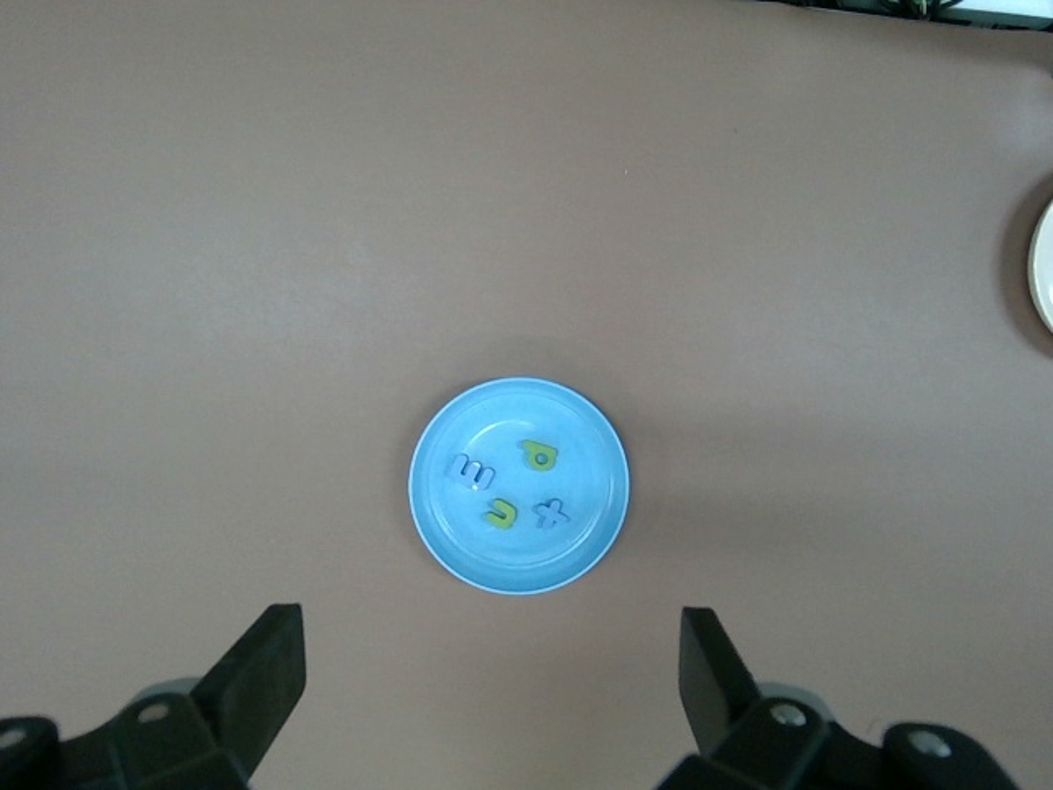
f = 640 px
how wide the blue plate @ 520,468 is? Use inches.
7.9 in.
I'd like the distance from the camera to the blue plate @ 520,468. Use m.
0.600 m.
